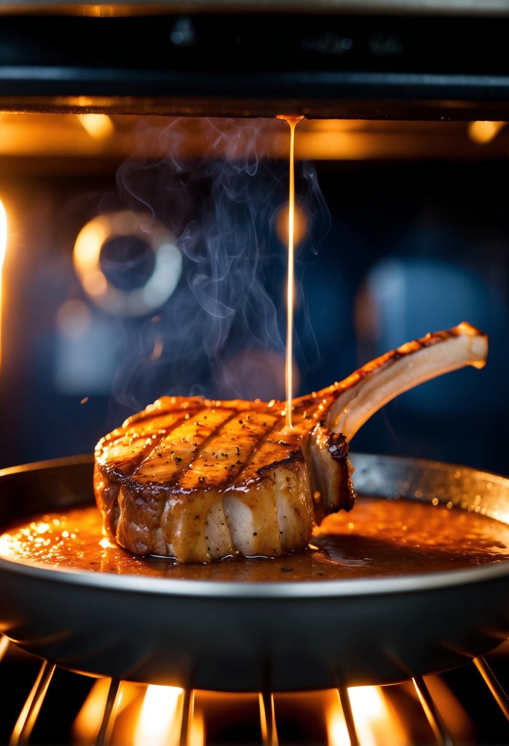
the grilled meat at x=252, y=460 distance to camera	0.531 meters
the sauce drizzle at x=291, y=271 distance to camera	0.527 meters
point-to-point distance point x=9, y=597–the sauce drizzle at x=291, y=271	0.201 meters
measured distance the grilled meat at x=252, y=460 to point x=260, y=518	0.032 meters
measured distance point x=243, y=624 to point x=279, y=24	0.239 meters
